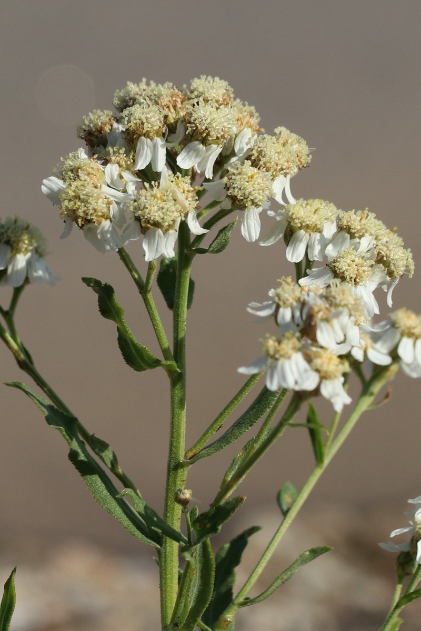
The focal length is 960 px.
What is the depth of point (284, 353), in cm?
12.9
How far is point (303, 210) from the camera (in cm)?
15.6
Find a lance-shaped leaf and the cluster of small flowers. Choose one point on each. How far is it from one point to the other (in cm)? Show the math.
Lance-shaped leaf: pixel (92, 471), depth ≈ 14.8 cm
Cluster of small flowers: pixel (170, 164), depth ≈ 16.1 cm
Difference across the image ≈ 5.1 cm
Depth difference = 16.1 - 14.8 = 1.3 cm
Straight-line distance = sqrt(difference across the image^2 + depth difference^2) = sqrt(5.1^2 + 1.3^2) = 5.3 cm
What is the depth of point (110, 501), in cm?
14.8
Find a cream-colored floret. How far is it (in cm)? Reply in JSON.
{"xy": [164, 203], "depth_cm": 14.5}
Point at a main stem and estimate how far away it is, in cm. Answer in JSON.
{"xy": [176, 429], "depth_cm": 15.5}
